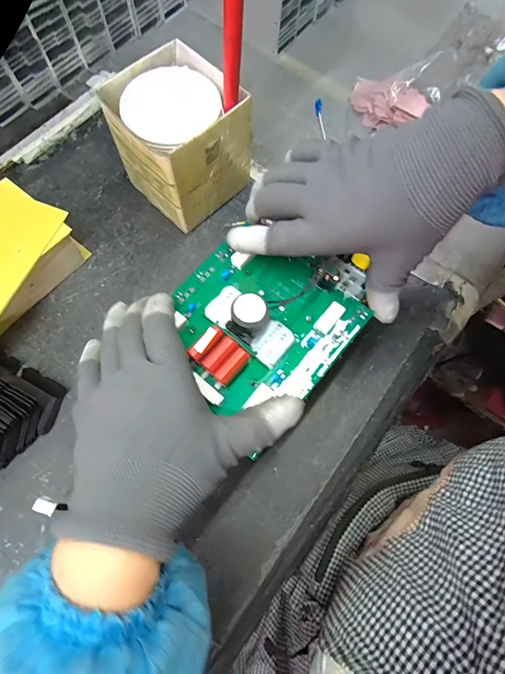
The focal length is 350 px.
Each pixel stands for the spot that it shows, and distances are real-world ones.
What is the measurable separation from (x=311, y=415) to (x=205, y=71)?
35.3 cm

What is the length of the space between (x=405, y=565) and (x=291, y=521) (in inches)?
4.22

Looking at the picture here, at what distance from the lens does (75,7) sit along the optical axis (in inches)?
17.18

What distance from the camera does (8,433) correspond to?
29.9 cm

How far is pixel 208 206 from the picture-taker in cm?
39.4

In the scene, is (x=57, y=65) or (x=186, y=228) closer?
(x=186, y=228)

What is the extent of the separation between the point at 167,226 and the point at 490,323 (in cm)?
66.8

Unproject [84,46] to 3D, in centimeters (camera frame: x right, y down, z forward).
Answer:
(-22.7, -39.1, 47.2)

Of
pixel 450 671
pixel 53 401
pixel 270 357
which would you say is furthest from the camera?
pixel 53 401

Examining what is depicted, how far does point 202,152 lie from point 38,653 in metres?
0.355

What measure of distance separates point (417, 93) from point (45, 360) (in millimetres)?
569

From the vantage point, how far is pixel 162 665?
0.468 feet

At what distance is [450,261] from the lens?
1.271 feet

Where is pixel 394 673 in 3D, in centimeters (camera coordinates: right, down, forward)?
(6.7, 15.9, 16.5)

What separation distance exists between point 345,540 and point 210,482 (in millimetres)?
234

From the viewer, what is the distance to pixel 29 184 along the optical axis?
0.419 metres

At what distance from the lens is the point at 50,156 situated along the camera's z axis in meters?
0.439

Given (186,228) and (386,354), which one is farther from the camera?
(186,228)

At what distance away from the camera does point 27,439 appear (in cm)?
31.2

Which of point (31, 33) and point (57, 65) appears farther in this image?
point (57, 65)

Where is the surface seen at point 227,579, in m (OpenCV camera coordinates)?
(-0.020, 0.200, 0.288)

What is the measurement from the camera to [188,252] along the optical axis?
15.53 inches

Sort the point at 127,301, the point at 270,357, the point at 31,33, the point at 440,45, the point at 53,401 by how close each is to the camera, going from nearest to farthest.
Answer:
the point at 270,357
the point at 53,401
the point at 127,301
the point at 31,33
the point at 440,45
